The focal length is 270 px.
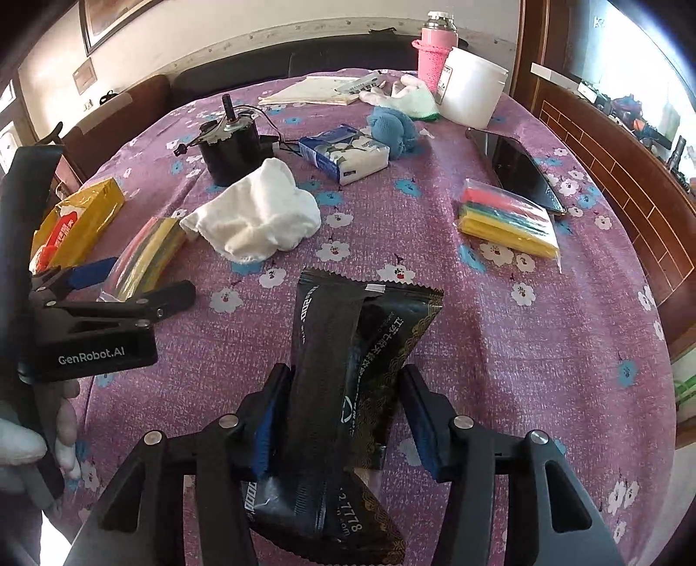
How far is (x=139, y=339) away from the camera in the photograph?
9.1cm

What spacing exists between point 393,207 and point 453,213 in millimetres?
46

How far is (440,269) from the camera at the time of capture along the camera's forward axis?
6.17 inches

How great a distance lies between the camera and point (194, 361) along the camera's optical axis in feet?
0.436

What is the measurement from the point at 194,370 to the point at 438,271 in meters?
0.156

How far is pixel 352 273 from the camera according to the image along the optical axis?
0.523ft

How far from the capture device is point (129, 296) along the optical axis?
0.143 metres

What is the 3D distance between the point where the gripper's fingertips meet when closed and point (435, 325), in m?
0.054

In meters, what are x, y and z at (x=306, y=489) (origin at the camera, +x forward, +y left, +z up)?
(0.065, 0.011, -0.057)

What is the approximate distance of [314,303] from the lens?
11.4 cm

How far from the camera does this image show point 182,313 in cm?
15.0

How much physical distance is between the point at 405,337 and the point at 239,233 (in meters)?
0.117

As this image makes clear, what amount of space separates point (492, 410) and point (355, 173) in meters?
0.195

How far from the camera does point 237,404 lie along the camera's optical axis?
0.393ft

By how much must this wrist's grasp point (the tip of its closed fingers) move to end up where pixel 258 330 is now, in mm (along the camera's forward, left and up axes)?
(13, 48, 20)

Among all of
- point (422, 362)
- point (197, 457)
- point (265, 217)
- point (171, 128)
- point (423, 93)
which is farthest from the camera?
point (171, 128)

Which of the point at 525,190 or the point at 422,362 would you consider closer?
the point at 422,362

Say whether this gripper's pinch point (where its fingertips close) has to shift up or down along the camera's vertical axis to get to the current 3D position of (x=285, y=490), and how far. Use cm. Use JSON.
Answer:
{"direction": "down", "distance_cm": 2.2}

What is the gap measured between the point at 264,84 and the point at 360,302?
0.684m

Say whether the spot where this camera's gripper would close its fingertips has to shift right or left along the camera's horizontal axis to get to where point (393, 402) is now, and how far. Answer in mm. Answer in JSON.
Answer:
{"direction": "right", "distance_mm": 20}

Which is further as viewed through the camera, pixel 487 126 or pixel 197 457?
pixel 487 126

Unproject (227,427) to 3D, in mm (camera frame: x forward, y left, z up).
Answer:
(69, 36, -39)

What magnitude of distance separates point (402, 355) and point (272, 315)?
0.076 meters

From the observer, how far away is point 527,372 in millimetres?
118

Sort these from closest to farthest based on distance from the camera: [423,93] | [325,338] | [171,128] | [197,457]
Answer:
[197,457]
[325,338]
[423,93]
[171,128]

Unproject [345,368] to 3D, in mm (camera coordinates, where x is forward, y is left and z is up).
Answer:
(92, -1, -24)

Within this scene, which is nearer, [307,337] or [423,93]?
[307,337]
